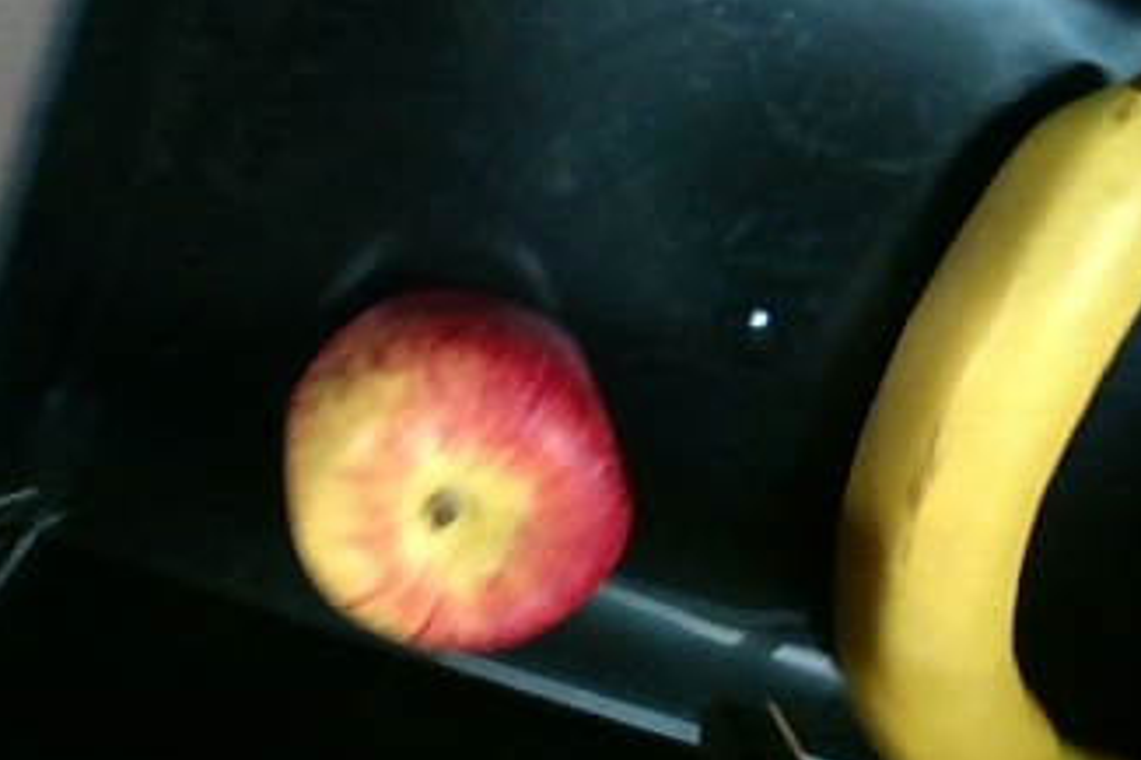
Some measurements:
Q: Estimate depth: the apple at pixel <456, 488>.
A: Close to 26.2 cm.
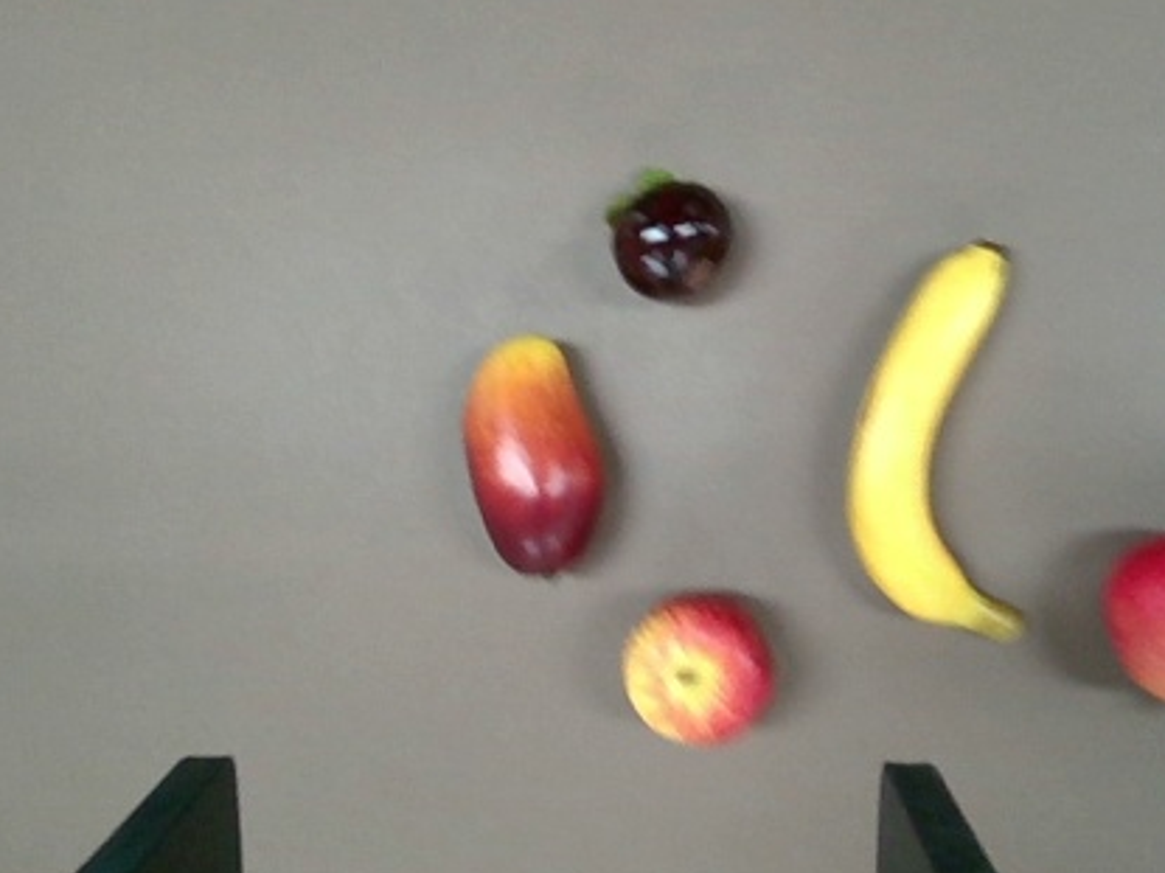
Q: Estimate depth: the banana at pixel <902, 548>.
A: Close to 51.3 cm.
